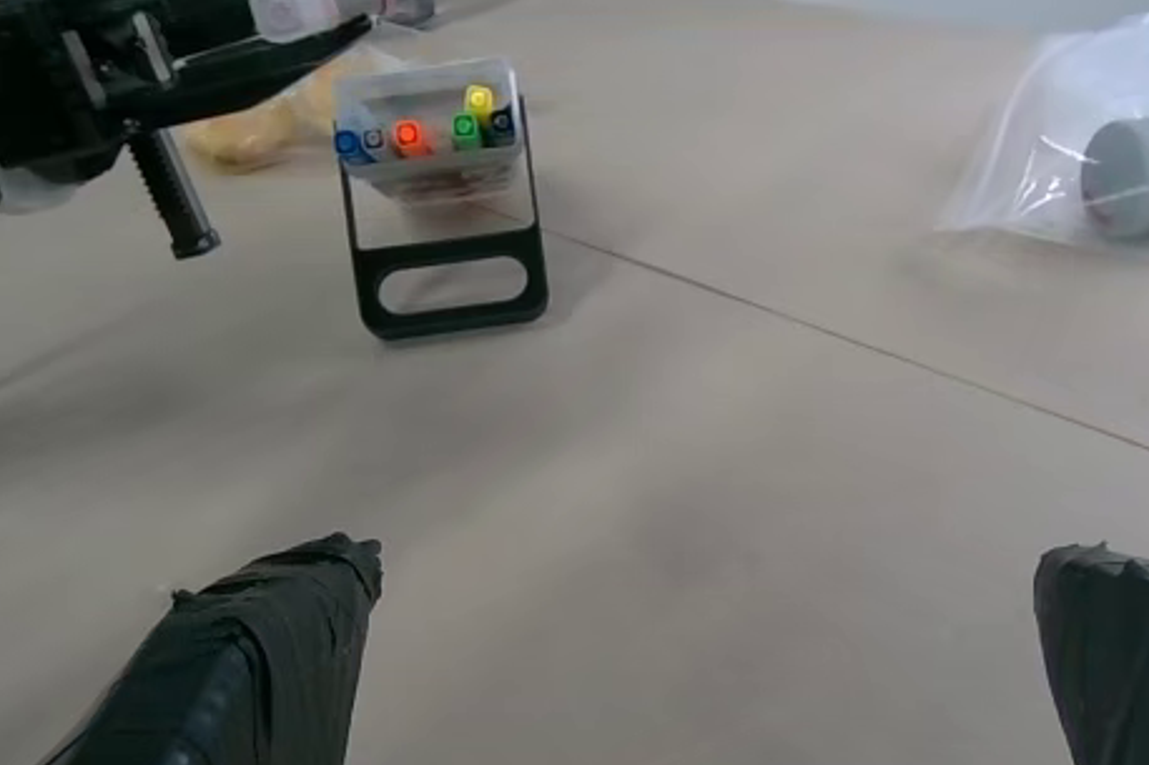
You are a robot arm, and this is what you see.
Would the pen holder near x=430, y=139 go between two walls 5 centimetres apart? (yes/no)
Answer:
No
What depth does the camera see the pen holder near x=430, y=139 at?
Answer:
38 centimetres
